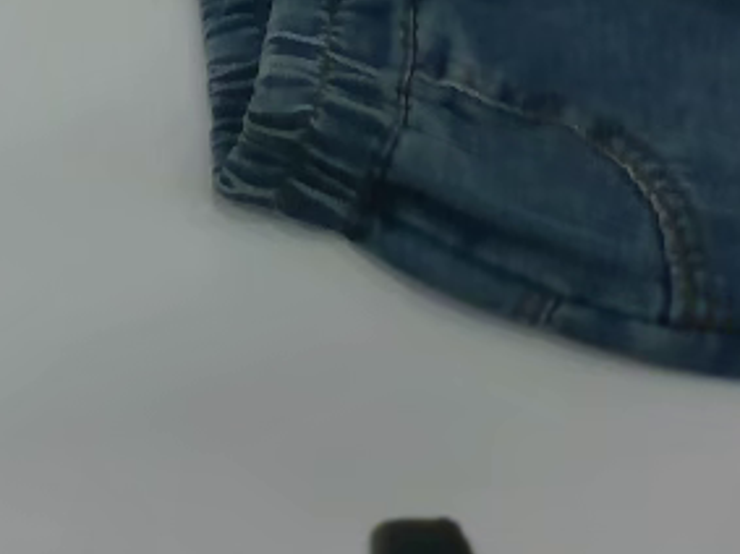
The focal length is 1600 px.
### In this picture, how far from the camera is the point at (417, 307)?
447 millimeters

### What distance separates the point at (396, 288) from the camera?
450 millimeters

### please estimate depth for the point at (738, 61)
495 millimeters

